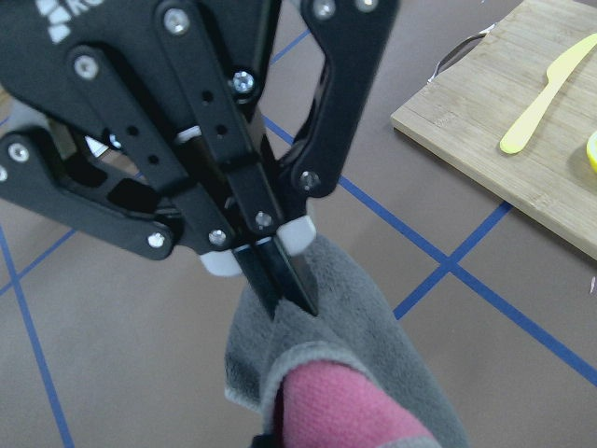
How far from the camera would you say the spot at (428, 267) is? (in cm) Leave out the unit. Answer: 40.2
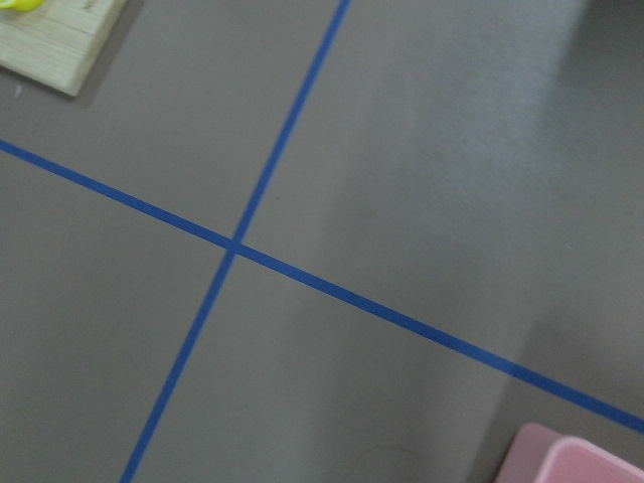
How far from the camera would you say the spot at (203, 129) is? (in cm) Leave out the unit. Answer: 45.7
